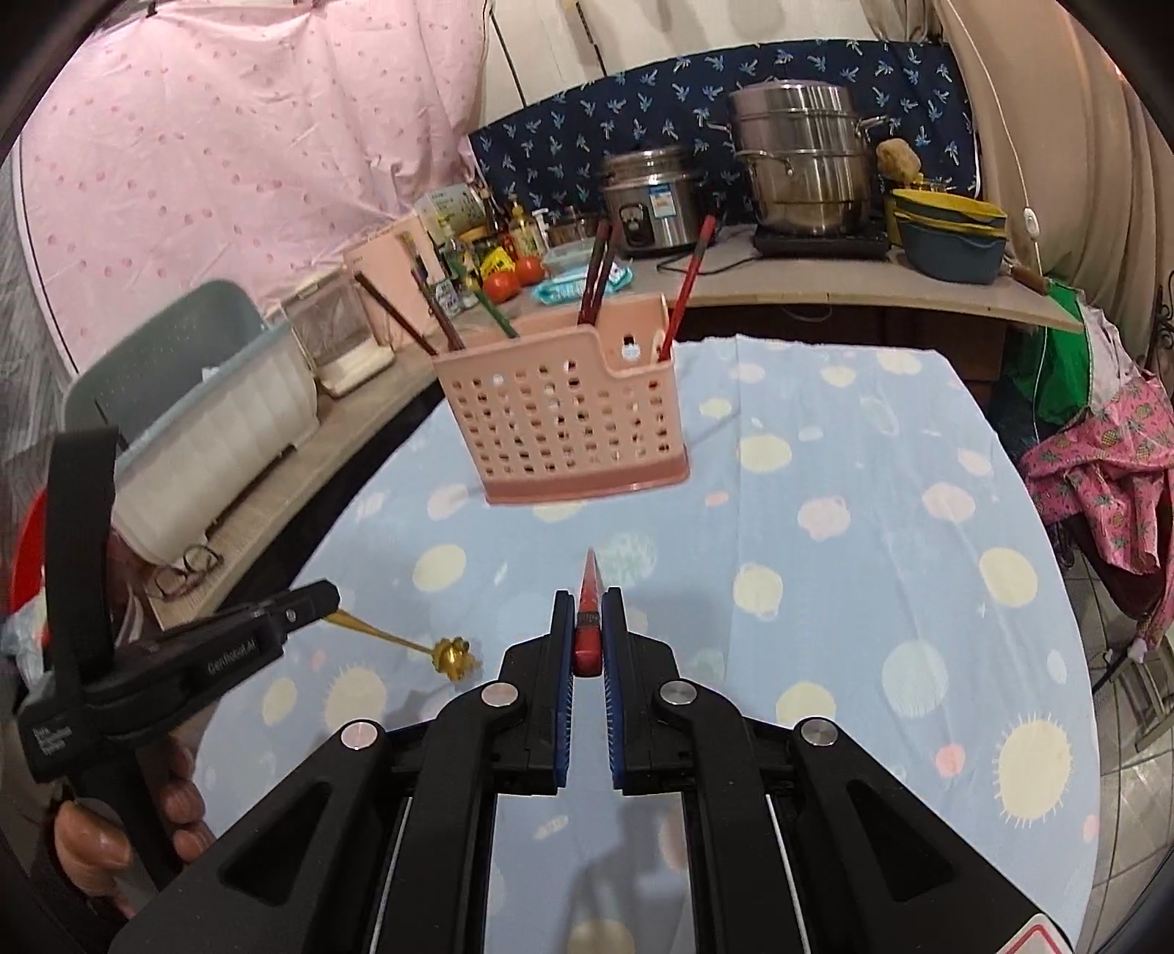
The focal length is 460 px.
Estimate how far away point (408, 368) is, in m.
0.705
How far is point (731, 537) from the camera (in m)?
0.317
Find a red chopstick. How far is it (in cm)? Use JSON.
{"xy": [711, 223], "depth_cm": 30.2}
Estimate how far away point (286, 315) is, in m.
0.663
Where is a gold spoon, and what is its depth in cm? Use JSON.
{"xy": [458, 660], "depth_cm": 26.8}
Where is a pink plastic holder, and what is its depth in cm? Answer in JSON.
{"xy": [564, 412], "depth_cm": 34.5}
